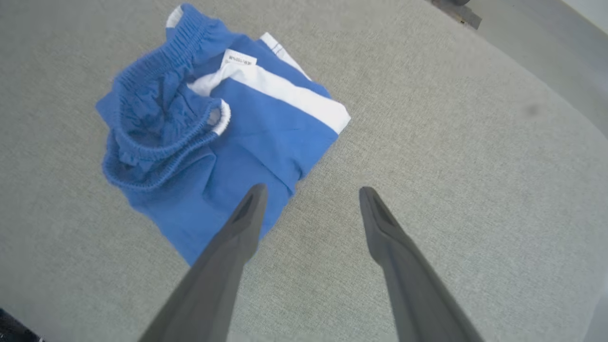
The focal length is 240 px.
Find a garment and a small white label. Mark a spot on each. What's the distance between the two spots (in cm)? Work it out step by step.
Garment: at (224, 126), depth ≈ 16.6 cm
Small white label: at (233, 56), depth ≈ 17.4 cm
Difference in the image plane ≈ 5.4 cm
Depth difference = 17.4 - 16.6 = 0.8 cm
Distance = √(difference in the image plane² + depth difference²) = √(5.4² + 0.8²) = 5.5 cm
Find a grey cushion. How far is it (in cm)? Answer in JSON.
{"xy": [478, 153], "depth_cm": 22.2}
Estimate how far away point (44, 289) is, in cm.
18.9
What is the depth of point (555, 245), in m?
0.221
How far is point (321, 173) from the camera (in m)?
0.202
